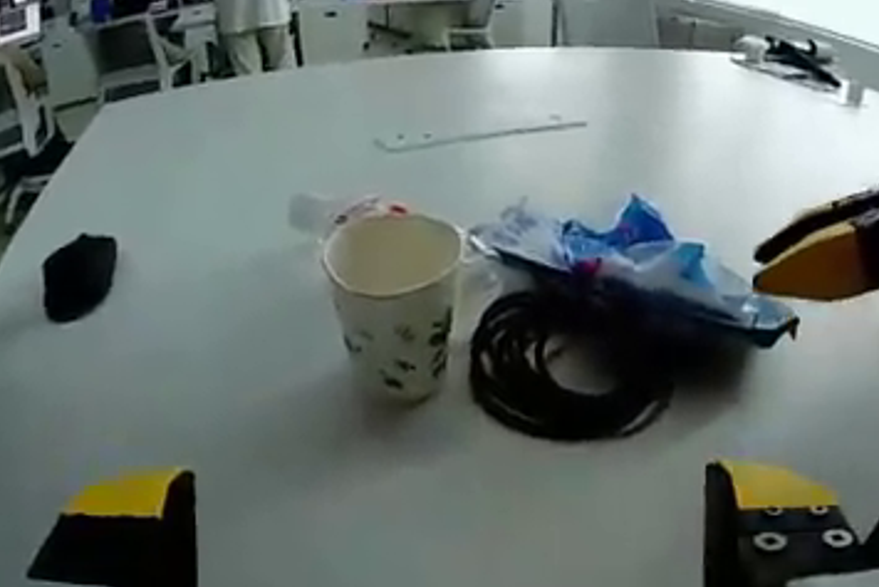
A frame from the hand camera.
**Question:** If you cut the photo vertically between the paper cup and the blue-and-white plastic packet at (659, 271), would the blue-and-white plastic packet at (659, 271) be on the right-hand piece?
**Answer:** yes

**Question:** In this frame rotated by 180 degrees, is the blue-and-white plastic packet at (659, 271) to the right or left of the paper cup?
**Answer:** left

